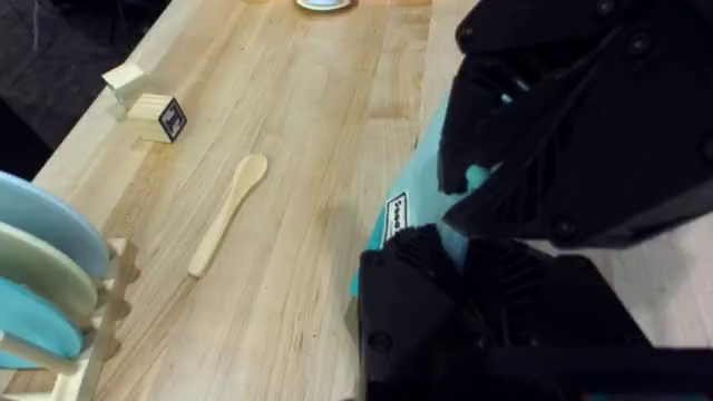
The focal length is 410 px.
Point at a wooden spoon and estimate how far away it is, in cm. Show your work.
Pixel: (228, 212)
Edges: (187, 273), (262, 154)
Span in pixels = √((262 - 187)² + (273 - 154)²) = 141 px
Actual span ≈ 11.2 cm
Distance from the camera = focal length · actual span / span in pixels = 410 · 11.2 / 141 = 32.6 cm
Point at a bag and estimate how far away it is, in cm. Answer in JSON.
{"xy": [418, 177], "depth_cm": 19.1}
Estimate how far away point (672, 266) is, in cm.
26.3
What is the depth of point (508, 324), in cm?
10.8
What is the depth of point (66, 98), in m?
1.792
